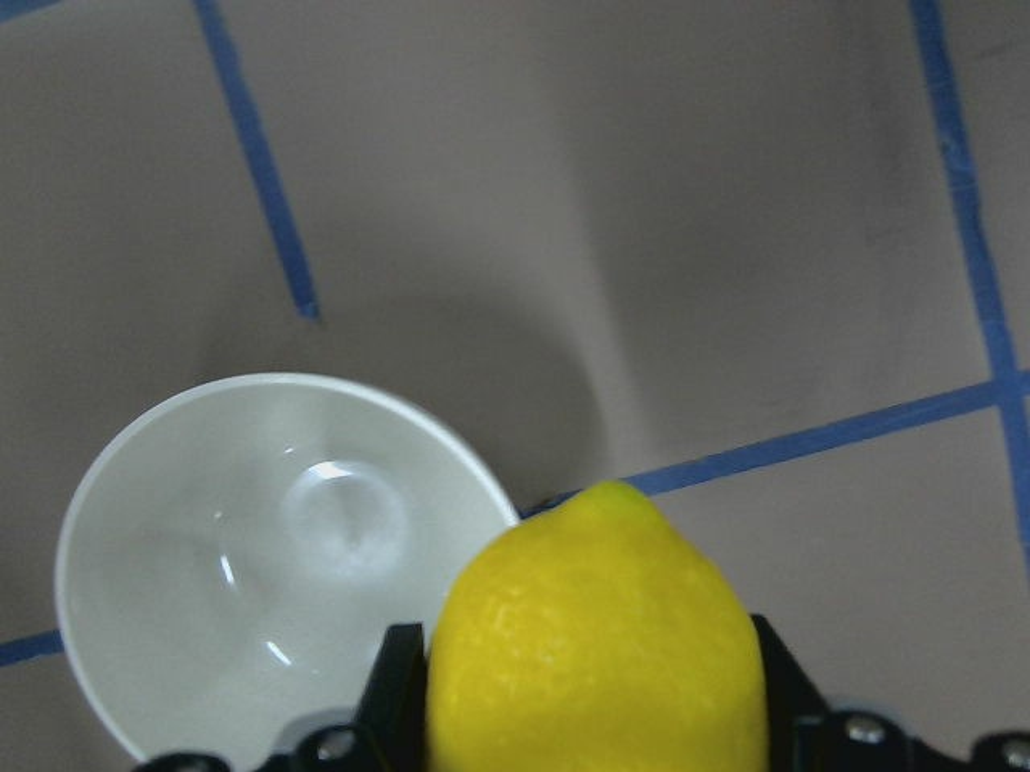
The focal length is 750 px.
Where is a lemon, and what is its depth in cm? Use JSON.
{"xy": [596, 647], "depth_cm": 11.5}
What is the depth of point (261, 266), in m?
0.283
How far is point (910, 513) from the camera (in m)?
0.289
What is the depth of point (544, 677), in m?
0.114
